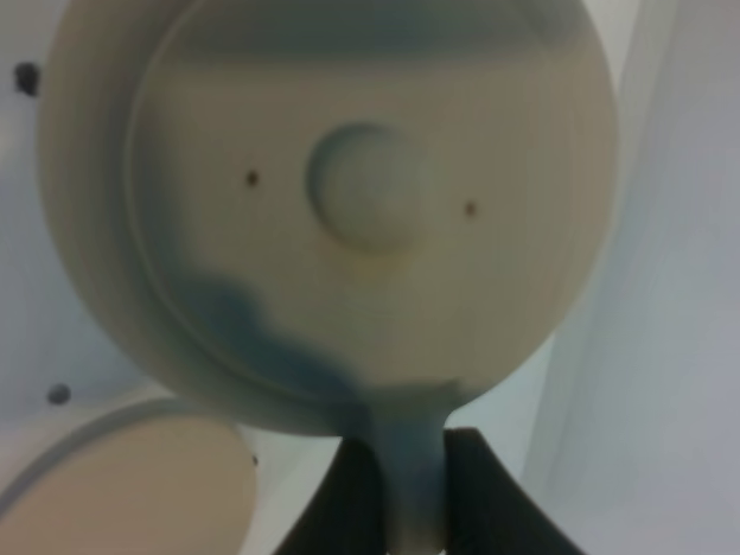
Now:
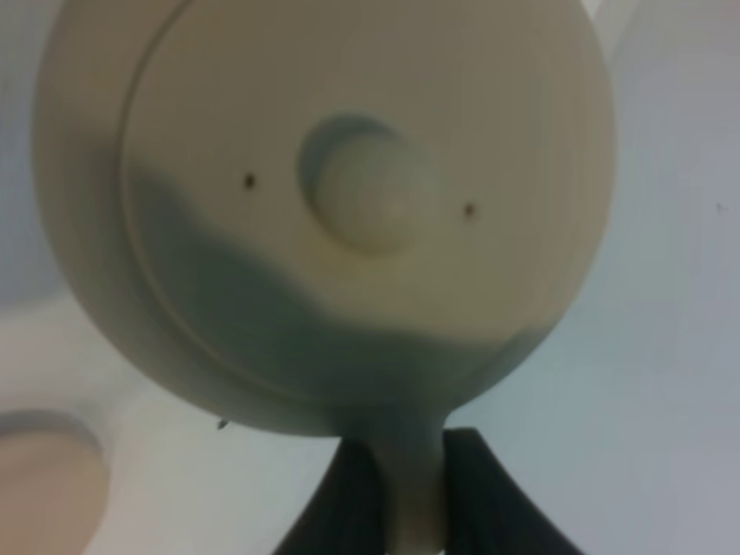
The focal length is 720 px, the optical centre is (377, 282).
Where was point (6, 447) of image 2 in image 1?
[151, 433]
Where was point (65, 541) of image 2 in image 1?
[228, 524]
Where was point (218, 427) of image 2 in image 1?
hidden
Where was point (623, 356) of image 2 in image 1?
out of view
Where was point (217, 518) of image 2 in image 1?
hidden
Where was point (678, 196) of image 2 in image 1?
out of view
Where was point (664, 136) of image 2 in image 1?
out of view
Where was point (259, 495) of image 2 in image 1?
hidden
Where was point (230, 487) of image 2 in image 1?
hidden
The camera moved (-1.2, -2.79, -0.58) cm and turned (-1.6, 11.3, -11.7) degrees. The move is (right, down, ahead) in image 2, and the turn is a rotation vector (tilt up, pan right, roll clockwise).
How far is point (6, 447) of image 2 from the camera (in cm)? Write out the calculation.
Same point in image 1: (151, 433)
Lens distortion: small
With the camera's turn undone = (151, 433) rotated by (1.6, -11.3, 11.7) degrees = (-42, 357)
Shift in y = 357 - 447 = -90 px
Pixels from centre = 357 - 282 = 75 px
Depth = (focal length * move down - pixels from centre * move ahead) / shift = (720 * (-2.79) - 75 * (-0.58)) / (-90) = (-2008.8 - (-43.5)) / (-90) = -1965.3 / (-90) = 21.8 cm
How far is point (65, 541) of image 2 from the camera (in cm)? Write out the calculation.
Same point in image 1: (228, 524)
Lens distortion: small
With the camera's turn undone = (228, 524) rotated by (1.6, -11.3, 11.7) degrees = (26, 466)
Shift in y = 466 - 541 = -75 px
Pixels from centre = 466 - 282 = 184 px
Depth = (focal length * move down - pixels from centre * move ahead) / shift = (720 * (-2.79) - 184 * (-0.58)) / (-75) = (-2008.8 - (-106.72)) / (-75) = -1902.08 / (-75) = 25.4 cm
